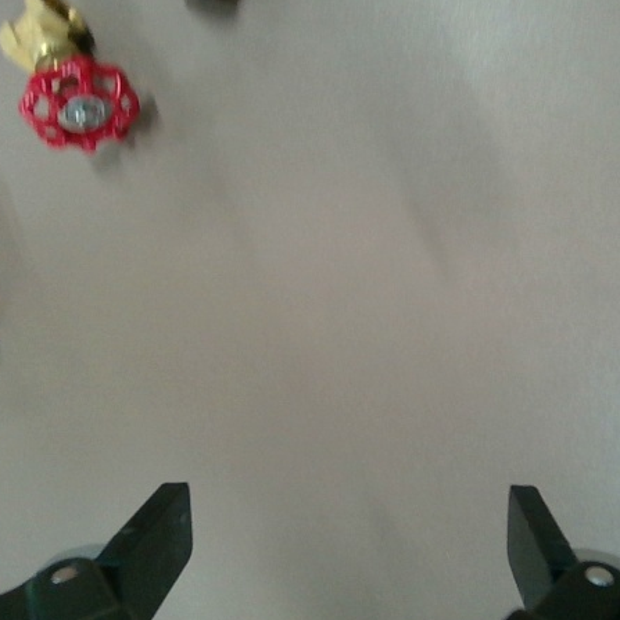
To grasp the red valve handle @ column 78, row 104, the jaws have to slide left.
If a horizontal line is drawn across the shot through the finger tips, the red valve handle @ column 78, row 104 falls above it.
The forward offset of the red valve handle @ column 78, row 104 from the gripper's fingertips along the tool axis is 95 millimeters.
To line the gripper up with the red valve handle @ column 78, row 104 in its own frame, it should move 131 millimeters left and 150 millimeters up.
